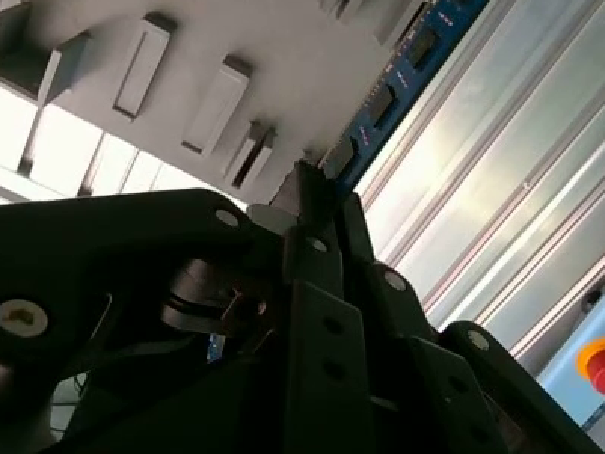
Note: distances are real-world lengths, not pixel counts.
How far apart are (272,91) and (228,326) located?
24.5cm

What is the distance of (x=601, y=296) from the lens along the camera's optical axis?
380 millimetres

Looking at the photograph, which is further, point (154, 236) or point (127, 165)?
point (127, 165)

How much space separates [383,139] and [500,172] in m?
0.24

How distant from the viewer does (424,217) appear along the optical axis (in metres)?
0.38

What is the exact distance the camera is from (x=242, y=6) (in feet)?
1.04

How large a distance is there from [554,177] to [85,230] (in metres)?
0.33

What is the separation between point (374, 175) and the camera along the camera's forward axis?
368 mm

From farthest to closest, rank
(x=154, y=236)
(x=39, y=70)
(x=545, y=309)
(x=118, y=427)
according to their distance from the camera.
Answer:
1. (x=545, y=309)
2. (x=39, y=70)
3. (x=154, y=236)
4. (x=118, y=427)

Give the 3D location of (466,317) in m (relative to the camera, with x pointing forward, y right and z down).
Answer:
(0.419, 0.114, 0.063)

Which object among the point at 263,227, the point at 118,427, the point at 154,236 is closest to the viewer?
the point at 118,427

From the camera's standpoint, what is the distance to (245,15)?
1.046 feet

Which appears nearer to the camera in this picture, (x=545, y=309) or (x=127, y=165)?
(x=127, y=165)

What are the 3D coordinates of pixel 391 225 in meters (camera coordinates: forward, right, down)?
(0.385, 0.056, -0.001)

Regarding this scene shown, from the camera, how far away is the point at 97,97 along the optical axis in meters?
0.34

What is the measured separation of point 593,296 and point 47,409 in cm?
38.6

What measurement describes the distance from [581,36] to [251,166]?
191 millimetres

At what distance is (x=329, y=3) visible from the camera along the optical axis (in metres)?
0.30

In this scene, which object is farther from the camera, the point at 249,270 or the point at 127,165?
the point at 127,165

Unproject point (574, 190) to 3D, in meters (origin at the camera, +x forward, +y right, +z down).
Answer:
(0.371, 0.165, -0.022)

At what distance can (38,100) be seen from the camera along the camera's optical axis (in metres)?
0.30

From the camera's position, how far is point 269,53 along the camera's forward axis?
328 mm
